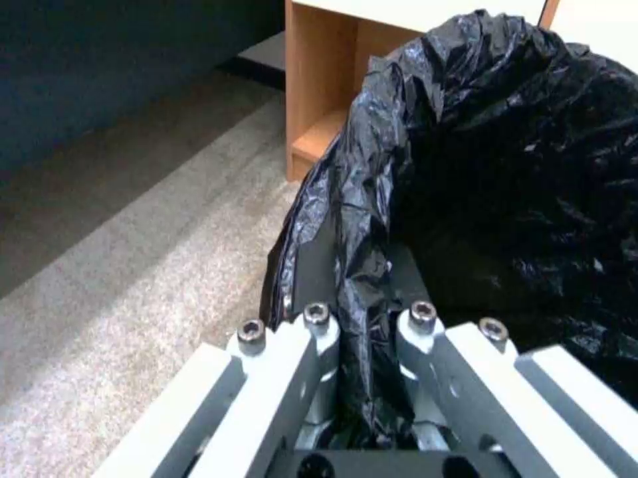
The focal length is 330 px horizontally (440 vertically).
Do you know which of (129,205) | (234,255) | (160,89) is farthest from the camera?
(129,205)

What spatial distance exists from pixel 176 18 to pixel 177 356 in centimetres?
38.2

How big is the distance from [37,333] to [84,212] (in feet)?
0.74

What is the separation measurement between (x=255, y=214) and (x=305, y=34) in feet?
0.91

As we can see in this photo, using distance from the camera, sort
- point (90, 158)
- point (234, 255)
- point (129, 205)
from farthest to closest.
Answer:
point (90, 158) > point (129, 205) > point (234, 255)

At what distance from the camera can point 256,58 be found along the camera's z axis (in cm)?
106.4

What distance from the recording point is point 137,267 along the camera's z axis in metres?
0.55

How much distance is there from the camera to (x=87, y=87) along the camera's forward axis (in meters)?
0.41

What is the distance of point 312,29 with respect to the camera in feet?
2.05

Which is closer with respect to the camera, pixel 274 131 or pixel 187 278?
pixel 187 278

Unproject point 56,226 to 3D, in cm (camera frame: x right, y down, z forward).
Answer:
(-49.1, -1.6, 60.4)

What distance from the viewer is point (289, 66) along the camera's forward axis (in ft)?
2.01

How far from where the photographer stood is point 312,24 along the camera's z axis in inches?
24.39

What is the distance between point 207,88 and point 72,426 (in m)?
0.82

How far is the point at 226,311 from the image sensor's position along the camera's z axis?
507 mm

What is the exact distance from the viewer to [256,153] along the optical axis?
2.613 feet

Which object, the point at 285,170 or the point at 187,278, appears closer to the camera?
the point at 187,278

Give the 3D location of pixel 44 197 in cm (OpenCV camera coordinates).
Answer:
(-55.5, -6.2, 65.2)

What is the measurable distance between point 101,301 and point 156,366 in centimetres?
14.5

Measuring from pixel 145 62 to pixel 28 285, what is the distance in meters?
0.33

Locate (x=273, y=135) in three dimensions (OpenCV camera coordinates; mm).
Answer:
(-116, -205, 857)

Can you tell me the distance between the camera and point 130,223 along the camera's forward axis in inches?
24.39

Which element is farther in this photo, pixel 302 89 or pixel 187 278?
pixel 302 89
